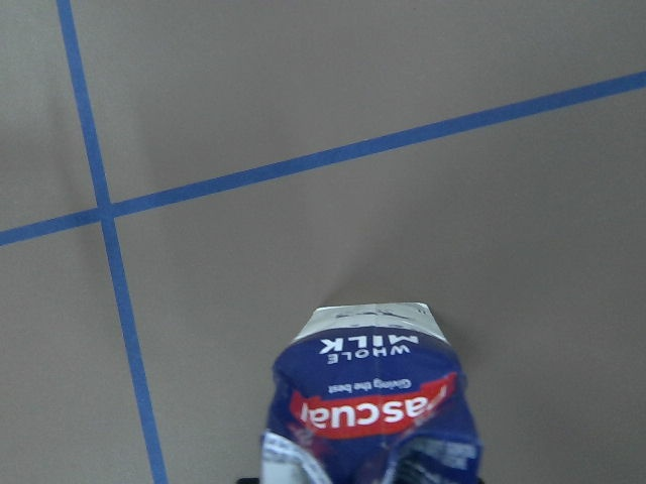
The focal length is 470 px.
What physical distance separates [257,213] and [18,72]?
0.206m

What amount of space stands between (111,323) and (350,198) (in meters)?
0.189

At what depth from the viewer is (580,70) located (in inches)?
11.72

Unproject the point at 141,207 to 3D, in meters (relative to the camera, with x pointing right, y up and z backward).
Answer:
(-0.127, 0.026, -0.328)

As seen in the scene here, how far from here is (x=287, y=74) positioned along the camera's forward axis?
31.8 cm

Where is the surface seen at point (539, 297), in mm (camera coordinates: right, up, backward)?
(138, -34, -300)

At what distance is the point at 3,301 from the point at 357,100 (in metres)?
0.291

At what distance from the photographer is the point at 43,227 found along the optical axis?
0.336 meters

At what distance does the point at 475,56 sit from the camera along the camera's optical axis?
1.000 ft

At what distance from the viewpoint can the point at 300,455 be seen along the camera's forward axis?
0.150 meters

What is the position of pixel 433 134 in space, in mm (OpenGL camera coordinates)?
(72, 72, -307)

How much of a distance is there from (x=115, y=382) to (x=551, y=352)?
29.4 centimetres

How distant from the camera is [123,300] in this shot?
32.9 centimetres

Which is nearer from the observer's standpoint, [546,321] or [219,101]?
[546,321]

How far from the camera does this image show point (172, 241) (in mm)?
326

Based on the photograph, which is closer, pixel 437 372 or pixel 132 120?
pixel 437 372

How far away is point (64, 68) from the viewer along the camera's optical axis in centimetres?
33.5

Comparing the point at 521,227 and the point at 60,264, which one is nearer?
the point at 521,227

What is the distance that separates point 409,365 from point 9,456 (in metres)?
0.331

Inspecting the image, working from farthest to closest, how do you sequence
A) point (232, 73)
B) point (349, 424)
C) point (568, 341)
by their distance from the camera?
point (232, 73), point (568, 341), point (349, 424)

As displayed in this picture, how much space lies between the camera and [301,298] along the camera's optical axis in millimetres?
316

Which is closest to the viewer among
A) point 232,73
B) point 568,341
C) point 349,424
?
point 349,424

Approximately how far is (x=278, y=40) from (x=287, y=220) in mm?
122
